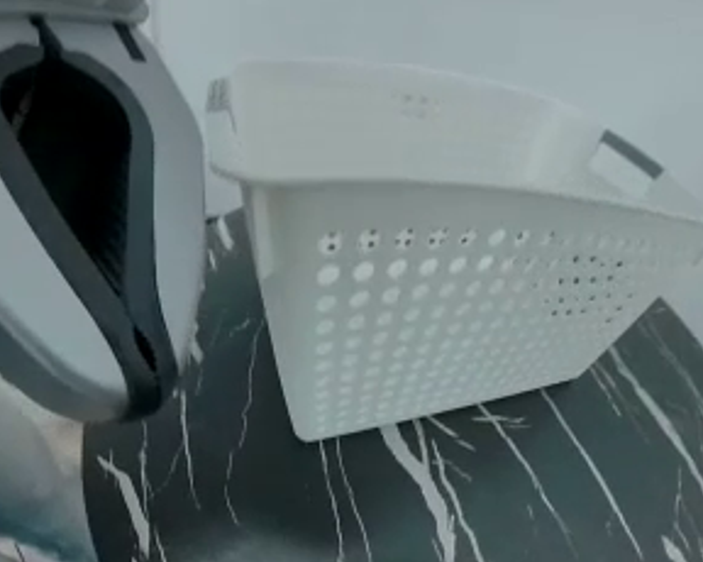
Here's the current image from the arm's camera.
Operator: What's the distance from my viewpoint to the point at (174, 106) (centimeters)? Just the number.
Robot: 11.2
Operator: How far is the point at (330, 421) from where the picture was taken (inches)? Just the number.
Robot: 10.3
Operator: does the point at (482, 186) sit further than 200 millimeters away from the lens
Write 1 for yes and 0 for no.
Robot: 0
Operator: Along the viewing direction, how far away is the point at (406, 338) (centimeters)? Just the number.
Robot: 21.1
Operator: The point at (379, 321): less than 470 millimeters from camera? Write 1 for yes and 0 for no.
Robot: 1
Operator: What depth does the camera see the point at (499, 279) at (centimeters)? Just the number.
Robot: 19.5
